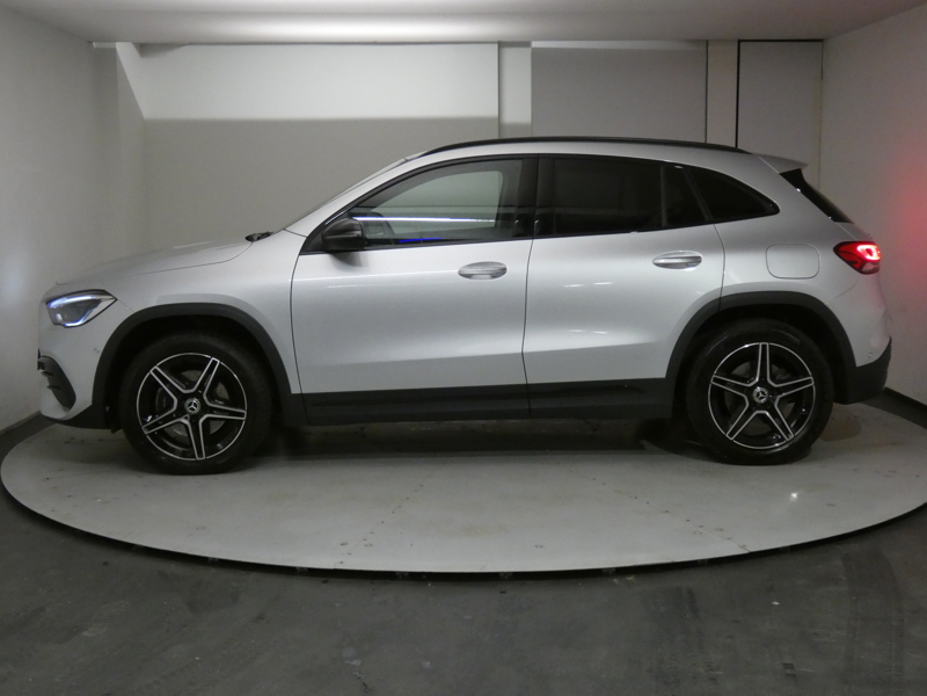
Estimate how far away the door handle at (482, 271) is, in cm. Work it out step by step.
Edges: (458, 270), (507, 270)
Real size ≈ 23.0 cm
Size in the image = 507 - 458 = 49 px
Focal length ≈ 1150 px
Distance = focal length · real size / size in the image = 1150 · 23.0 / 49 = 539.8 cm
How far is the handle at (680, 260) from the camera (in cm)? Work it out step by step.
Edges: (652, 260), (702, 260)
Real size ≈ 23.5 cm
Size in the image = 702 - 652 = 50 px
Distance = focal length · real size / size in the image = 1150 · 23.5 / 50 = 540.5 cm
